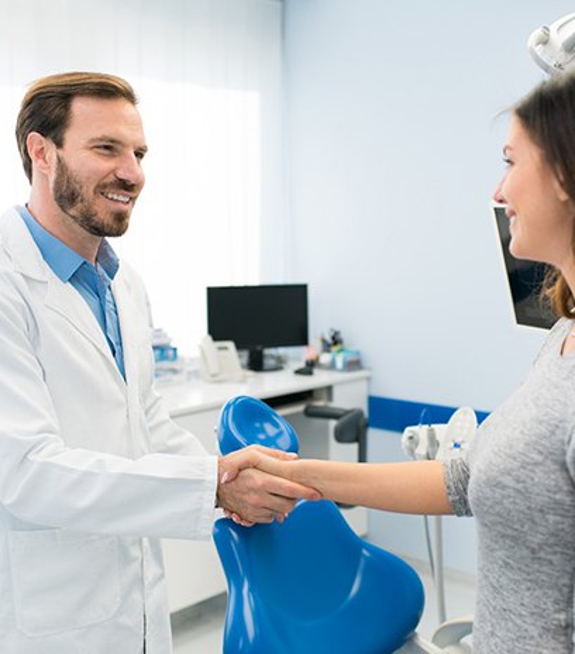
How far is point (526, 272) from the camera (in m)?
2.045
